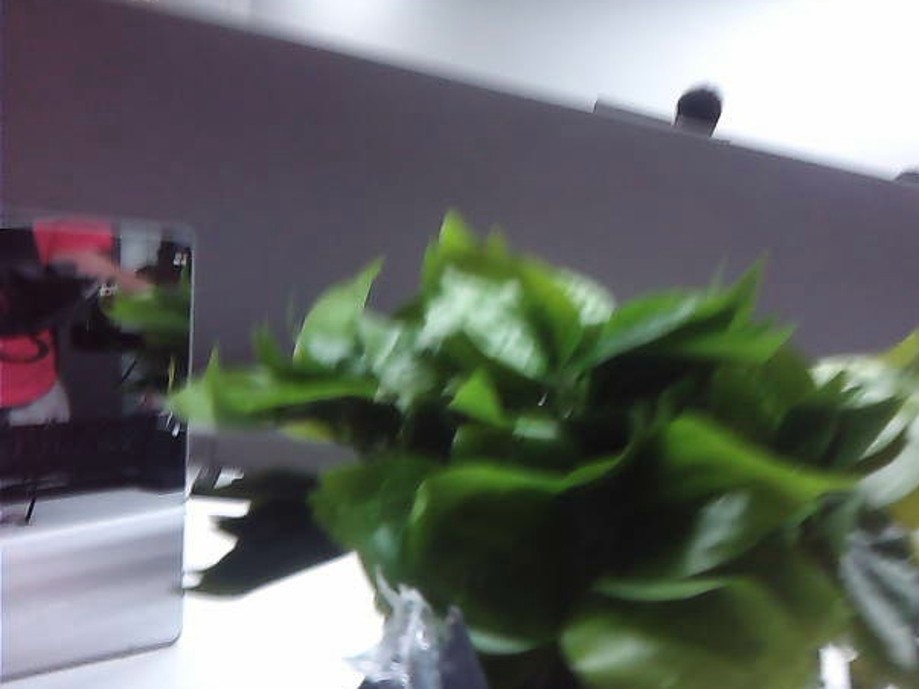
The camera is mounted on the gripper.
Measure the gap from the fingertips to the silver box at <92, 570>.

374mm.

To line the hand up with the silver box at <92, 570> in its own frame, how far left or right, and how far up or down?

220mm to the left and 212mm down.

